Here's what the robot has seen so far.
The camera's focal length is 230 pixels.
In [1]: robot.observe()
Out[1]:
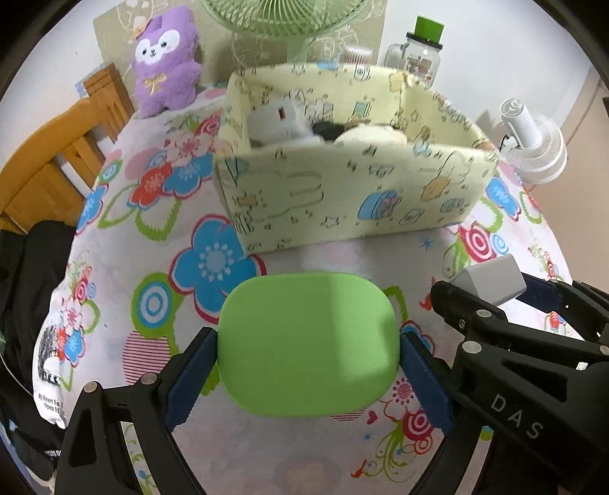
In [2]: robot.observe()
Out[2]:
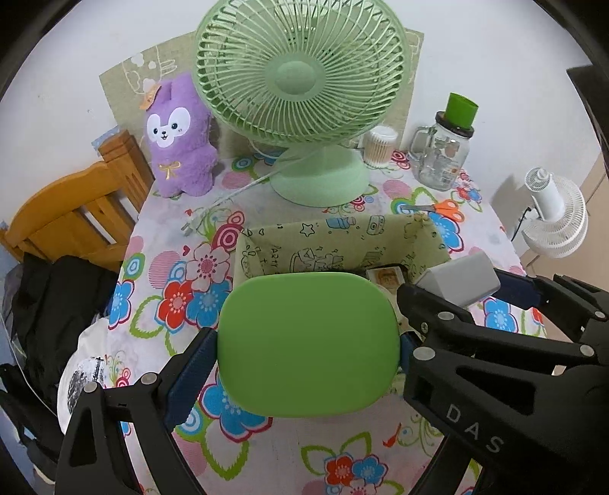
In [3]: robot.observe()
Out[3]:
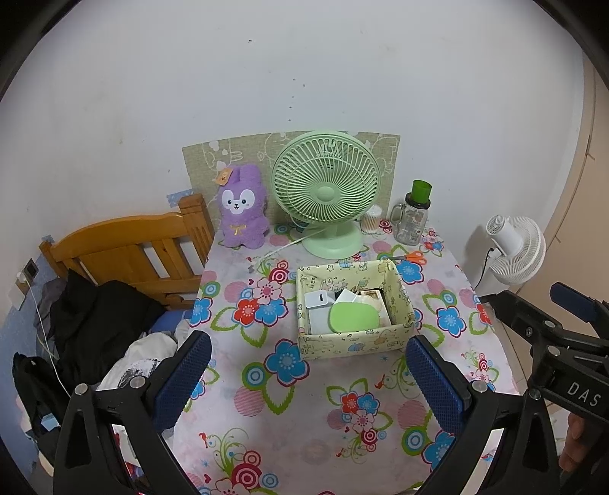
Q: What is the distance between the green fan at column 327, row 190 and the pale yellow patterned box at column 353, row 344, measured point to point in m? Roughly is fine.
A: about 0.28 m
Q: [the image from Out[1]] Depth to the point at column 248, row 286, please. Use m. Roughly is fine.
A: about 0.12 m
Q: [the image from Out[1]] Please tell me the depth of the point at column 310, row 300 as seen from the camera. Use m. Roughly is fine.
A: about 0.11 m
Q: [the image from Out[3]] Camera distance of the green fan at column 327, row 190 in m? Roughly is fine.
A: about 0.42 m
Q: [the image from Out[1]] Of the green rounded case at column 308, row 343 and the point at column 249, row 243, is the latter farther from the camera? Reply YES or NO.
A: YES
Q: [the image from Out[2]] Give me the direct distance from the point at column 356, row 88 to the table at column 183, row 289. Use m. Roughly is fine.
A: about 0.31 m
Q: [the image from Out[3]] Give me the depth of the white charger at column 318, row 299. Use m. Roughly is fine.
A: about 0.44 m
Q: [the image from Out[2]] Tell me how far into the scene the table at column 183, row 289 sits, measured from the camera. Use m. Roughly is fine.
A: about 0.29 m
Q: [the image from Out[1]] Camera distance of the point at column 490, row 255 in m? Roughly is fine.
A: about 0.20 m
